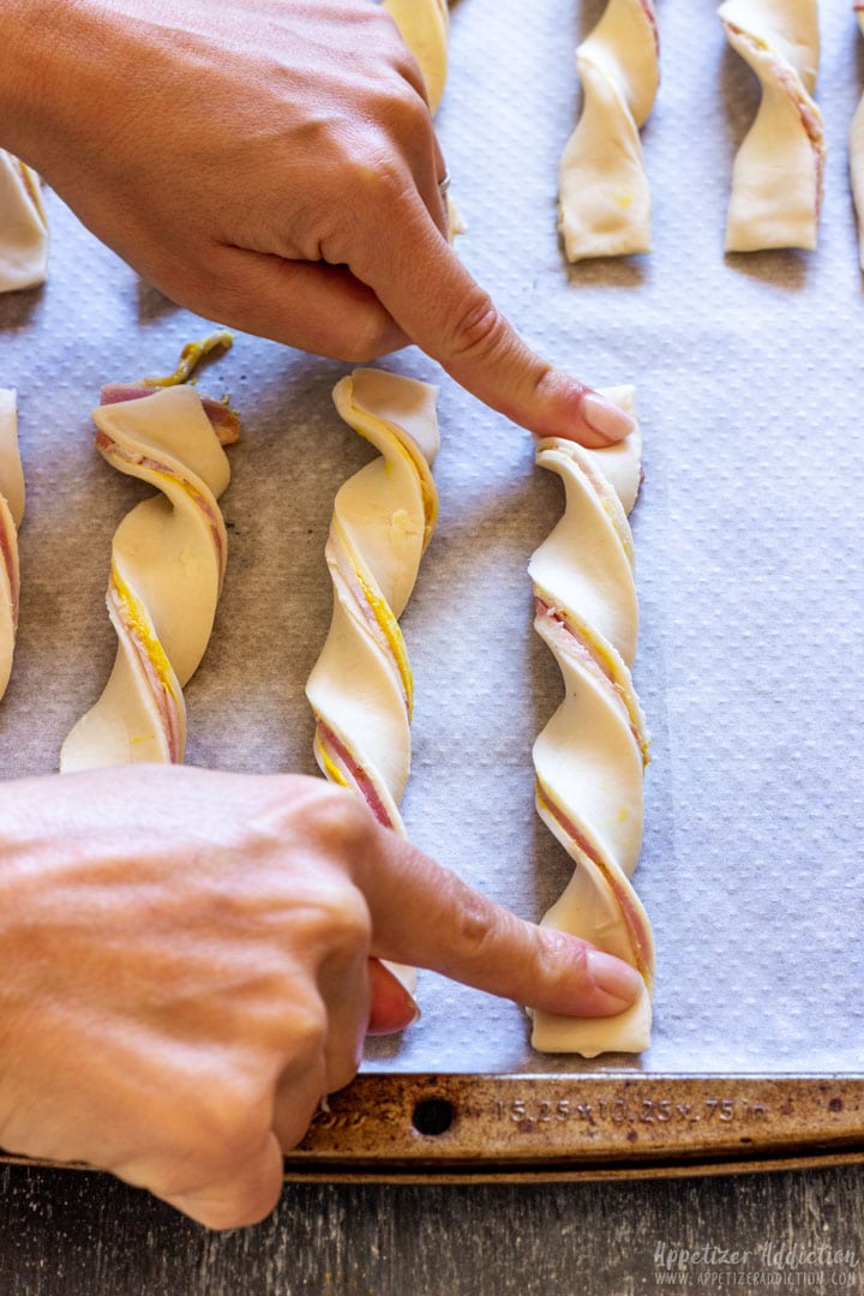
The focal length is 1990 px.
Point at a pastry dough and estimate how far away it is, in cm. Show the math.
Location: (597, 730)
Endpoints: (601, 1051), (606, 393)
Span in pixels = sqrt((606 - 601)^2 + (1051 - 393)^2) = 658 px
Physical span ≈ 15.3 cm
Depth = focal length * physical span / span in pixels = 1990 * 15.3 / 658 = 46.3 cm
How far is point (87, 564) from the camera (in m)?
0.507
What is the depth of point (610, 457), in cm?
50.1
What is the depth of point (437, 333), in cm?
48.6
